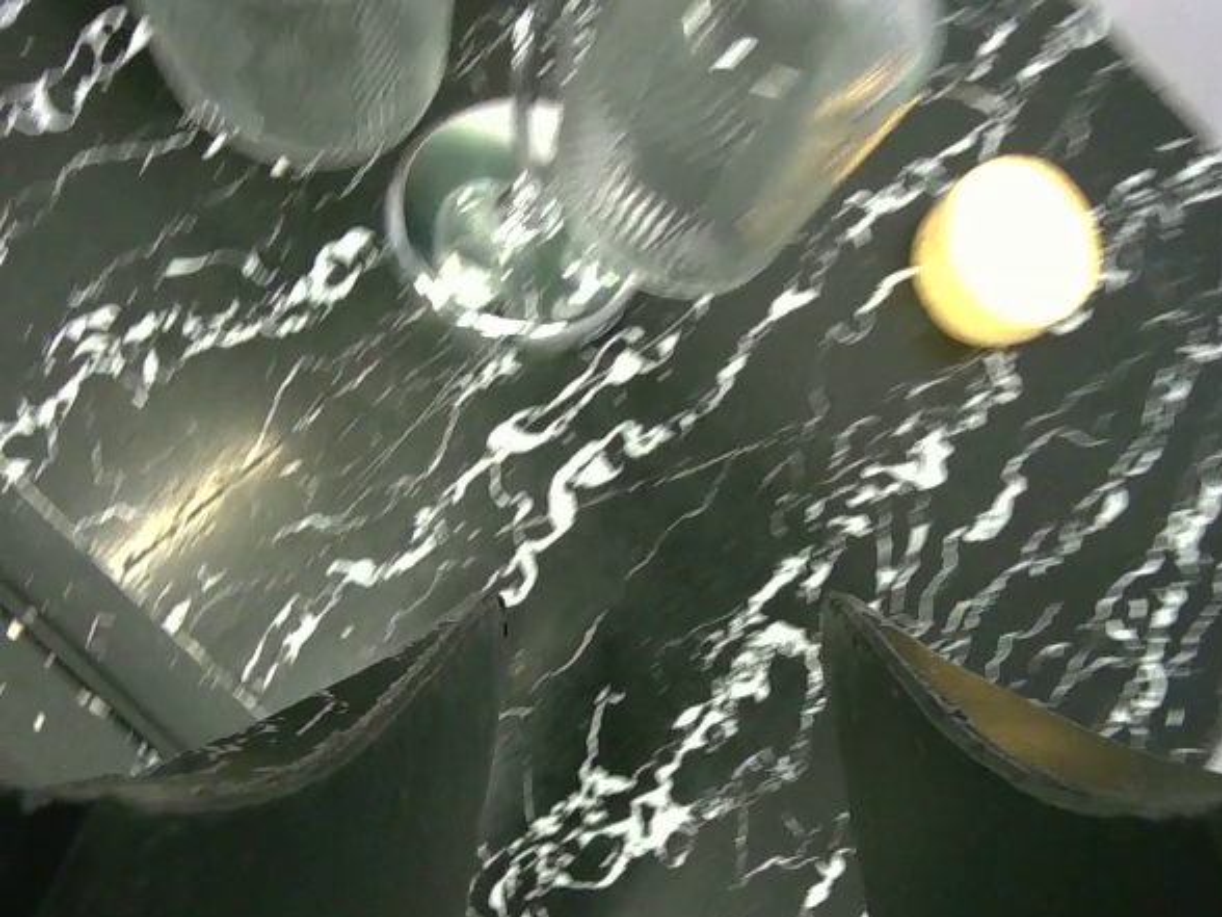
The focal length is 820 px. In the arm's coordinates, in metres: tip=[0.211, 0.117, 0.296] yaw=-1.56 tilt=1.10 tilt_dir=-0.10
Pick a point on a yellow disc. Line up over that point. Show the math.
Yellow disc: at (1008, 258)
Spot straight below the gripper: (548, 663)
Gap right in the picture ≈ 0.260 m
Gap up in the picture ≈ 0.233 m
Picture right, in the arm's axes = (cos(yaw), sin(yaw)) = (cos(-1.56), sin(-1.56)) = (0.011, -1.000)
Picture up, in the arm's axes = (-sin(yaw), cos(yaw)) = (1.000, 0.011)
Move = gap right · picture right + gap up · picture up = 0.260 · (0.011, -1.000) + 0.233 · (1.000, 0.011) = (0.236, -0.257) m
Goal = tip + move = (0.211, 0.117) + (0.236, -0.257) = (0.447, -0.140) m
Length of the move = √(0.236² + (-0.257)²) = 0.349 m
Already lined up (within 0.02 m)? 0.349 ≥ 0.02, so no
